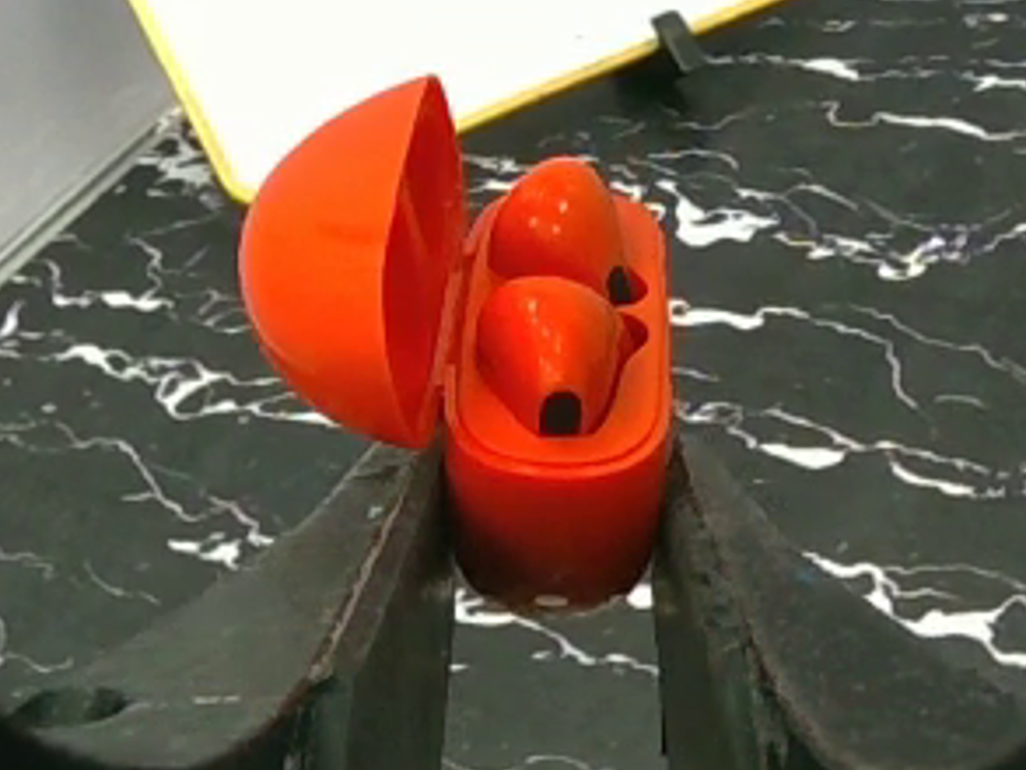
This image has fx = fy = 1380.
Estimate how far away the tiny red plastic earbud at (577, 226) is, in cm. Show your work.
True size ≈ 1.3 cm
Endpoints: (497, 207), (623, 238)
Apparent size = sqrt((623 - 497)^2 + (238 - 207)^2) = 130 px
Depth = focal length * true size / apparent size = 1380 * 1.3 / 130 = 13.8 cm
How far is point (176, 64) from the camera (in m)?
0.578
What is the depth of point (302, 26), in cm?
59.4
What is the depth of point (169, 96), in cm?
71.9
